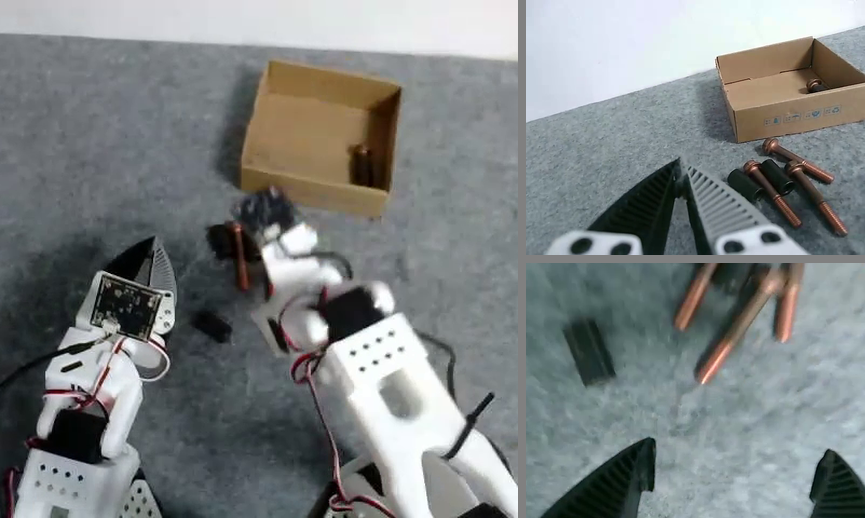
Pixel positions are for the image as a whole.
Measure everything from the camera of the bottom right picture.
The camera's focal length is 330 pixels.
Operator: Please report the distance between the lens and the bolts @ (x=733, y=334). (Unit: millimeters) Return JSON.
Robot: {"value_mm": 178}
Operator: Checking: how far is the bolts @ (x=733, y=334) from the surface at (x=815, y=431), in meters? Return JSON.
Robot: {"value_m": 0.071}
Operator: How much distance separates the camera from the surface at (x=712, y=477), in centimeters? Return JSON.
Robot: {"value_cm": 18.5}
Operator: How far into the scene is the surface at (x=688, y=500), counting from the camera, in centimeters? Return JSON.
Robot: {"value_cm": 18.5}
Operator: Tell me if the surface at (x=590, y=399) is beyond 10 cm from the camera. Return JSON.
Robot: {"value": true}
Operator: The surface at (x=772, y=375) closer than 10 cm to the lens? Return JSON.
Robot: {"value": false}
